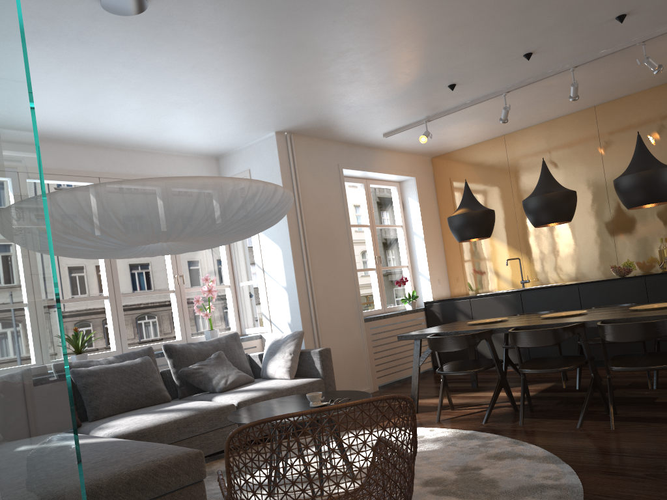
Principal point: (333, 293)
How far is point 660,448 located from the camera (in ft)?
10.3

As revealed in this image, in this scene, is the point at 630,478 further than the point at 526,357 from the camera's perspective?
No

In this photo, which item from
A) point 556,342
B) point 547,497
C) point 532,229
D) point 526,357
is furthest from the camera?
point 532,229

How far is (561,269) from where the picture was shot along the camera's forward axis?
6753 mm

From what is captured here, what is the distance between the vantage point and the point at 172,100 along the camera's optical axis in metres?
4.53

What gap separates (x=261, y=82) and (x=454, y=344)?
2.48 m

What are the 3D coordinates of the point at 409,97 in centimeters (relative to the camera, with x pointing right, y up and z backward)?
(69, 178, -525)

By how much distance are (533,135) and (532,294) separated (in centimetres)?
198

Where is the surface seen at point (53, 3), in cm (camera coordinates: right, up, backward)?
(-146, 151, -300)

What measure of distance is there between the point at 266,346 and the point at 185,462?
8.14 feet

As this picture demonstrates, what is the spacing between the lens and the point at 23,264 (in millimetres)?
1266

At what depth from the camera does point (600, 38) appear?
14.7 ft

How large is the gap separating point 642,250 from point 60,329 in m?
6.33

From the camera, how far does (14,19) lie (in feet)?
3.91

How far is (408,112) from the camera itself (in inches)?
223

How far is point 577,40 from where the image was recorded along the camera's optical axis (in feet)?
14.6

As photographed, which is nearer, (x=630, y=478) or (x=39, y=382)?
(x=39, y=382)

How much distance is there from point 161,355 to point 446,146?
4.37 metres

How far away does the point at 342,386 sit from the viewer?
599 cm

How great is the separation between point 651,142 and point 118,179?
5402 millimetres

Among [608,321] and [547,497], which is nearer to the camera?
[547,497]

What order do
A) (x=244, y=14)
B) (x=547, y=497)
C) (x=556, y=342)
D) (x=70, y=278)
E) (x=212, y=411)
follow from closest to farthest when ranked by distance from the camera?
(x=547, y=497), (x=244, y=14), (x=556, y=342), (x=212, y=411), (x=70, y=278)

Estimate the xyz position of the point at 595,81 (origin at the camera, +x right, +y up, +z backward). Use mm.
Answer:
(2498, 2029, -5503)
